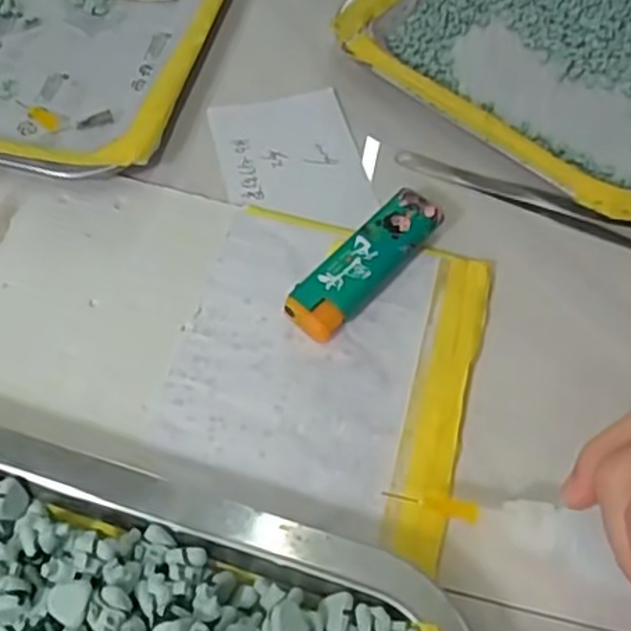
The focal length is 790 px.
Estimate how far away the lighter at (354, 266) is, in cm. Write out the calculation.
Edges: (297, 327), (432, 203)
Physical size: about 7.5 cm
Size in pixels = sqrt((432 - 297)^2 + (327 - 203)^2) = 183 px
Depth = focal length * physical size / size in pixels = 790 * 7.5 / 183 = 32.4 cm
